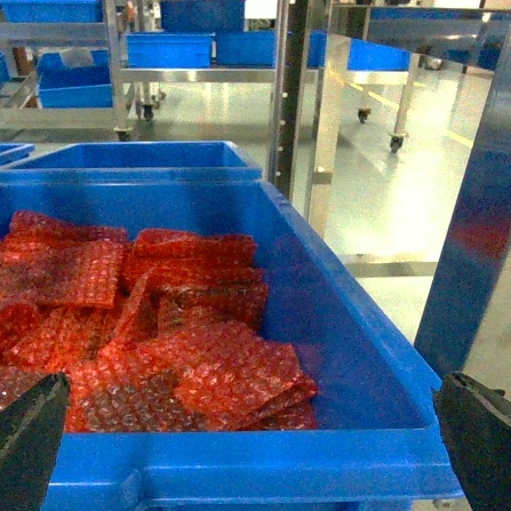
how much further does the gripper need to advance to be level with the red-bag crate near (x=178, y=480)
Give it in centimetres.
Approx. 1.4 centimetres.

sideways + vertical offset from gripper axis to the red-bag crate near (x=178, y=480)
Give it in centimetres.
Roughly 1.8 centimetres left and 5.2 centimetres down.

